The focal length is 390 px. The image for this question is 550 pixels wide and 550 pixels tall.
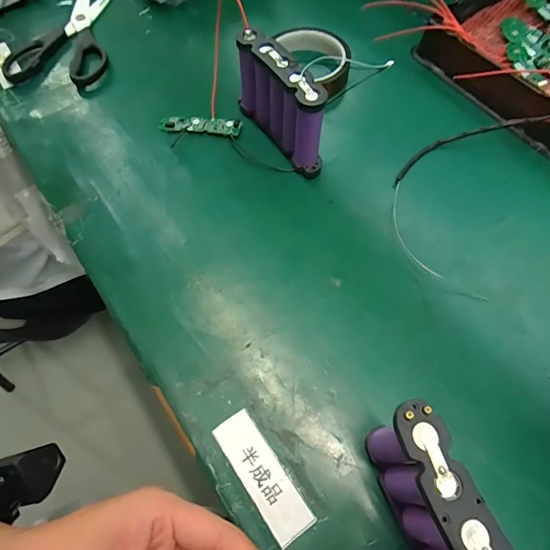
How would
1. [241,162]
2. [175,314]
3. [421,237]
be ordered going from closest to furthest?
[175,314]
[421,237]
[241,162]

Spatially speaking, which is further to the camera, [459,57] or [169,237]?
[459,57]

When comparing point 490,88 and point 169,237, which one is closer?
point 169,237

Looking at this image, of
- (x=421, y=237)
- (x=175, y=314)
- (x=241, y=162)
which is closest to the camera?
(x=175, y=314)

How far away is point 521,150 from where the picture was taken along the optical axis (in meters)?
0.371

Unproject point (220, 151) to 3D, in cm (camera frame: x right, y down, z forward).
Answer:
(-5.3, -12.0, 37.8)

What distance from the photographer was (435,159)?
36.7 cm

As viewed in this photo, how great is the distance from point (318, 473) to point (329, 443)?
2.0cm

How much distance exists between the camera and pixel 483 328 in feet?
0.966

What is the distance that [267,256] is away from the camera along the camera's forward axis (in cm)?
32.8

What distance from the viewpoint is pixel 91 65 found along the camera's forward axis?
0.427 metres

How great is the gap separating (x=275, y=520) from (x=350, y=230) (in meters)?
0.224

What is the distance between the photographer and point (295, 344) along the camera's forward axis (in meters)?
0.289

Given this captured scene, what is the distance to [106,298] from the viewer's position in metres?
0.307

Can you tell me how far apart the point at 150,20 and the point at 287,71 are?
0.281m

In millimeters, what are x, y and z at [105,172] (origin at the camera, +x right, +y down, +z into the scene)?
(-158, -96, 361)

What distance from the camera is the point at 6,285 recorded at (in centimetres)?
74.0

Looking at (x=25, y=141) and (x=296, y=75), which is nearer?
(x=296, y=75)

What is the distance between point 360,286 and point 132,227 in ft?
0.662

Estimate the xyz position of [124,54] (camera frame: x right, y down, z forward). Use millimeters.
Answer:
(-174, -255, 447)

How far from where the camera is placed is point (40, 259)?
682 millimetres

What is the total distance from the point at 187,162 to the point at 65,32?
26.2 cm

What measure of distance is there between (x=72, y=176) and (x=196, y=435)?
0.851ft
